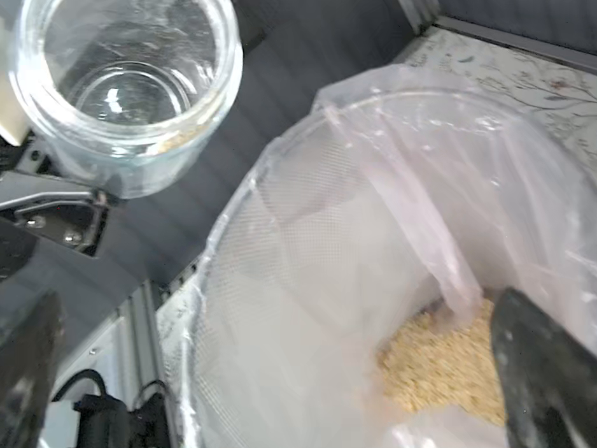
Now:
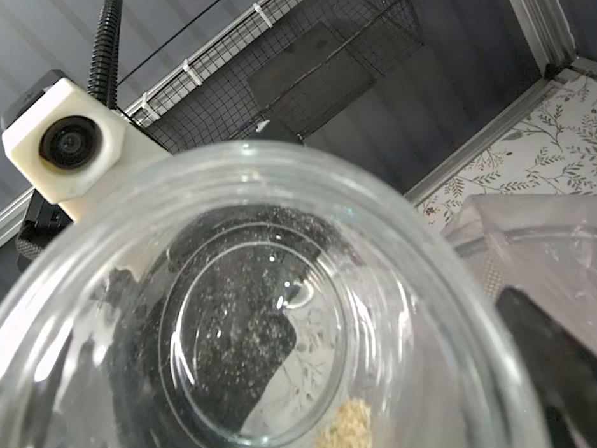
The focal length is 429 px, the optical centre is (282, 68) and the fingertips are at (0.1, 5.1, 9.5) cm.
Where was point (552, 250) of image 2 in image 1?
[360, 107]
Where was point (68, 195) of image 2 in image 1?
out of view
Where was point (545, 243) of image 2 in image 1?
[356, 105]
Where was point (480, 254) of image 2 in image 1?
[320, 125]
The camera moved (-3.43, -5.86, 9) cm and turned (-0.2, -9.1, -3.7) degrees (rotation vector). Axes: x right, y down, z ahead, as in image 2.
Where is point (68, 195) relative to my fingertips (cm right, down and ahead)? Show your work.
In image 1: out of view, so can't triangulate
Depth ≈ 15.2 cm
Right of the camera ≈ -7.6 cm
Down from the camera ≈ 4.2 cm
Offset = (right, down, depth) - fingertips = (-7.6, 4.2, 15.2) - (0.1, 5.1, 9.5) = (-7.7, -0.9, 5.7) cm
Between the fingers? no
